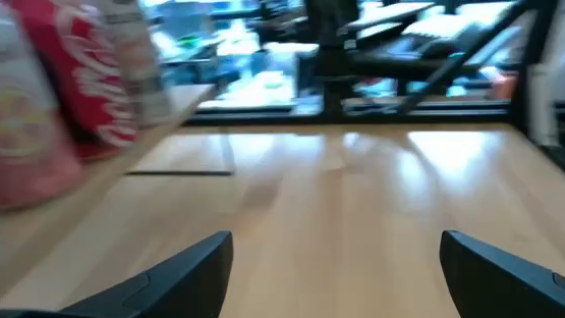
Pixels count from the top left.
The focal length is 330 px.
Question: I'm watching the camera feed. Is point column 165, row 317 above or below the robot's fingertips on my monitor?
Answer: Point column 165, row 317 appears below the robot's fingertips in the image.

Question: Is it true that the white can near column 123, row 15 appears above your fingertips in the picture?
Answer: Yes.

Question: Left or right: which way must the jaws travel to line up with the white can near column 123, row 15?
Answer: Easy: left.

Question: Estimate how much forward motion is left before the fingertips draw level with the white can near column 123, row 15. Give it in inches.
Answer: 8.6 in forward.

